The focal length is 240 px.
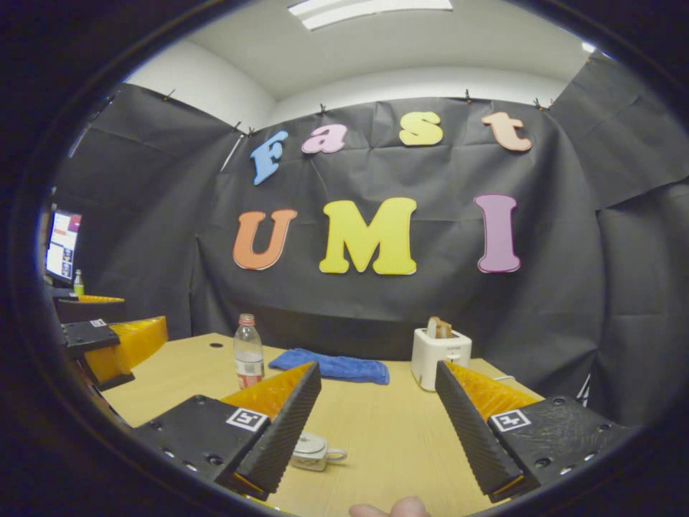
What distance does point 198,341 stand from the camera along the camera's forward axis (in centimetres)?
73.7

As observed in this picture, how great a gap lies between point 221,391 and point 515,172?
123.1cm

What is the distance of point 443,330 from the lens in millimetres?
557

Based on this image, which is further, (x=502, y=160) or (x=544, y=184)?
(x=502, y=160)

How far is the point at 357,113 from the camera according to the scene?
3.426ft

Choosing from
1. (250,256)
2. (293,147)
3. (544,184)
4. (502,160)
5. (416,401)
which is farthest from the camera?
(293,147)

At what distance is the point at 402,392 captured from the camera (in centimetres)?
48.3

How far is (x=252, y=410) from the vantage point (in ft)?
0.253

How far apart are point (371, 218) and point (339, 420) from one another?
2.413ft

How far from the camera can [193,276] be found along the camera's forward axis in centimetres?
102.2

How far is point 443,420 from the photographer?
0.319m

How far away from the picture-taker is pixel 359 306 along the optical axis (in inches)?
30.70

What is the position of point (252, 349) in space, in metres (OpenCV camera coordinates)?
(-0.189, 0.199, 0.396)

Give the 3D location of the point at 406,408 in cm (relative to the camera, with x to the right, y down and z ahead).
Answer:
(12.4, 38.3, 39.8)

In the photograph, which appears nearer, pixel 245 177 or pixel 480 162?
pixel 480 162

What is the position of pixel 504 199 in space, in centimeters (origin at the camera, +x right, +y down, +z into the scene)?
(54.2, -24.3, 62.7)

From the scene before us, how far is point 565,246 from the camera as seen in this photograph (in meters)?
0.516

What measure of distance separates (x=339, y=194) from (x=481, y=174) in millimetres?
577

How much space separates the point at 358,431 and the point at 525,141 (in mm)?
1273

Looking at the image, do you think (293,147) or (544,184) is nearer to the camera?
(544,184)

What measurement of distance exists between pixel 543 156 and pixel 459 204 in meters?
0.506

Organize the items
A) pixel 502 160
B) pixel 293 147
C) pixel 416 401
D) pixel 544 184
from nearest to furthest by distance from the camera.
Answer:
pixel 416 401
pixel 544 184
pixel 502 160
pixel 293 147

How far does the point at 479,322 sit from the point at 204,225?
139.0cm
